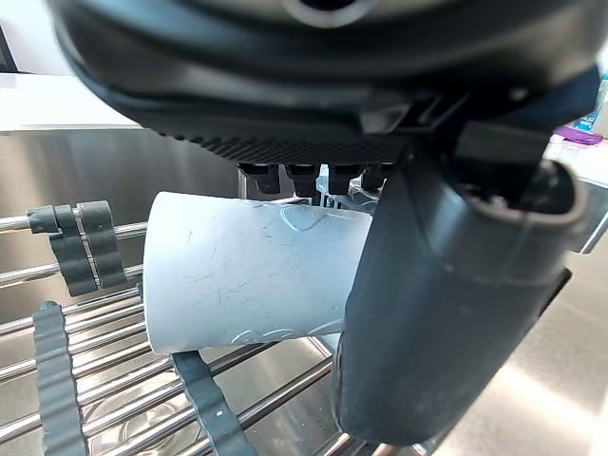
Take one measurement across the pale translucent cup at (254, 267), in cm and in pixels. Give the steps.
Actual size ≈ 4.9 cm
Edge pixels: (248, 343), (260, 202)
Size in the image = √((260 − 248)² + (343 − 202)²) = 142 px
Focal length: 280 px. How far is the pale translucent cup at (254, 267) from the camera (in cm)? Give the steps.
Depth = focal length × actual size / size in the image = 280 × 4.9 / 142 = 9.7 cm
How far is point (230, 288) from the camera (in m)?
0.089
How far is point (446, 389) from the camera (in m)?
0.062
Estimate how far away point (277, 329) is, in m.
0.097
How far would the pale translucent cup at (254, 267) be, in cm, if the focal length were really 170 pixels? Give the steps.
Depth = focal length × actual size / size in the image = 170 × 4.9 / 142 = 5.9 cm
